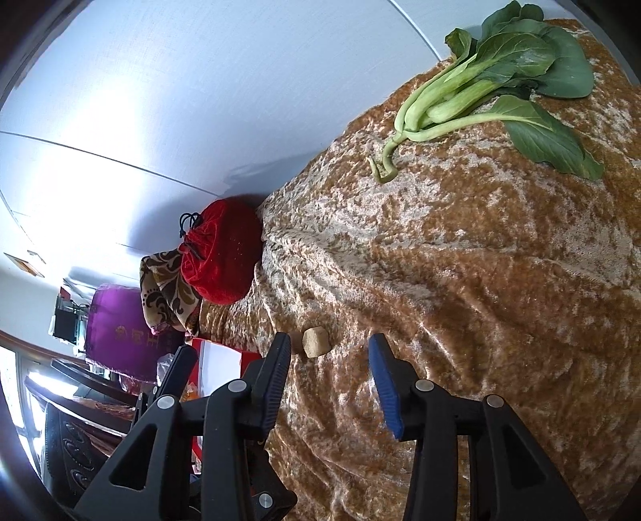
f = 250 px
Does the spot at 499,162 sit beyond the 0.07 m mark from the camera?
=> Yes.
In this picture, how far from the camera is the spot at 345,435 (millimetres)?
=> Around 192 mm.
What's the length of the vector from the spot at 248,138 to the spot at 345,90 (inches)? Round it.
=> Somewhere around 6 in.
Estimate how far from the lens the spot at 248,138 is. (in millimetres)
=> Around 276 mm.
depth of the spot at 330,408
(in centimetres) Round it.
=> Depth: 22 cm.
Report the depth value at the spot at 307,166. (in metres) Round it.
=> Around 0.32 m.
